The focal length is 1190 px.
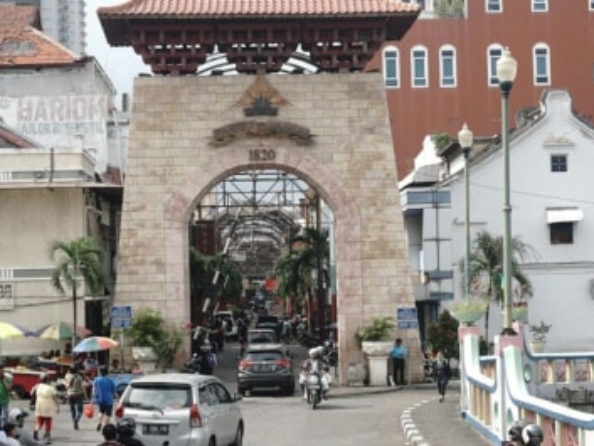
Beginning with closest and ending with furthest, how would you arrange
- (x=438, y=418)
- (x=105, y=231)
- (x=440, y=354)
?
(x=438, y=418) < (x=440, y=354) < (x=105, y=231)

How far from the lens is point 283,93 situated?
37.0m

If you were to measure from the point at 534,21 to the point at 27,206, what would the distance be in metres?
30.4

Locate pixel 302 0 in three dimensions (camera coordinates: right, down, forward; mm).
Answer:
(154, -6792, 36574)

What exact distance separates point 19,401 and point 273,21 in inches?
534

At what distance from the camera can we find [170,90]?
36.9 m

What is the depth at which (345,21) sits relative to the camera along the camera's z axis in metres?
36.4

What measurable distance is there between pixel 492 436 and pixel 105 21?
63.9 feet

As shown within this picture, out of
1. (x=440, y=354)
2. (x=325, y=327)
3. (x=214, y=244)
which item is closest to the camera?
(x=440, y=354)

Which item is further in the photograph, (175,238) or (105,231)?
(105,231)

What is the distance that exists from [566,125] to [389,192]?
427 inches

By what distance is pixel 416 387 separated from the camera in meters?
35.7

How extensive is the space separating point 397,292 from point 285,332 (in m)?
30.9

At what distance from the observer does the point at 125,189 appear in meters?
36.7

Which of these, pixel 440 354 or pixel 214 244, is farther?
pixel 214 244

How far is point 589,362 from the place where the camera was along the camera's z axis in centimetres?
2795

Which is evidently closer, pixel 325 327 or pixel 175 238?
pixel 175 238

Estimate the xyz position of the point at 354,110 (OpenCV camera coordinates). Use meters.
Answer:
(1.78, -3.50, 37.11)

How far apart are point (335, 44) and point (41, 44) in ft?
77.1

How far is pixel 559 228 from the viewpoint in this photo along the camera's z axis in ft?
146

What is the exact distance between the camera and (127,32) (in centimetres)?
3696

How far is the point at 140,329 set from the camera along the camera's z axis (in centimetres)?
3591

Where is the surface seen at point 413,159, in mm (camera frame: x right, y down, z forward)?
(5796, -3190, 59545)
